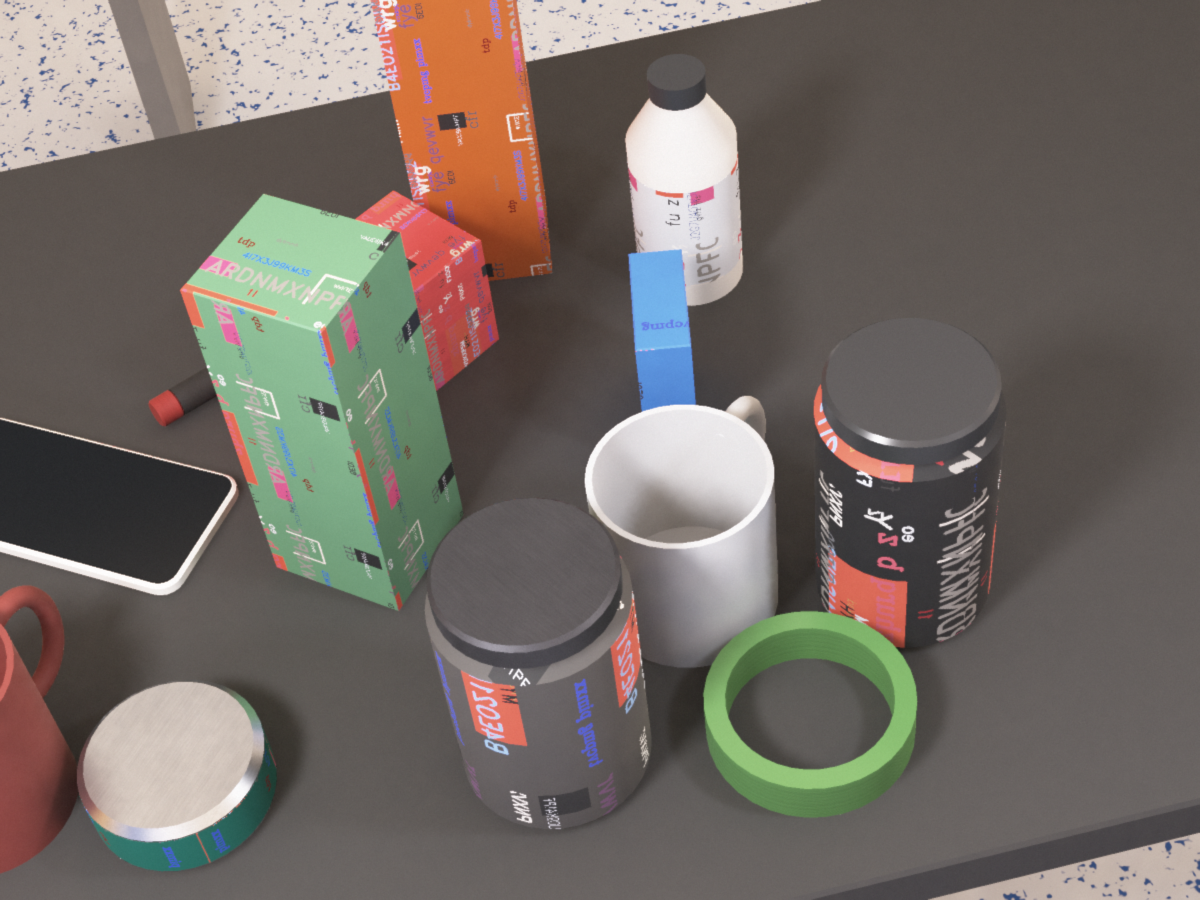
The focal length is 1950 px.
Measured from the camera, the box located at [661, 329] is 37.3 inches away.
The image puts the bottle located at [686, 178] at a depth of 39.8 inches.
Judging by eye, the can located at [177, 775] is 34.0 inches from the camera.
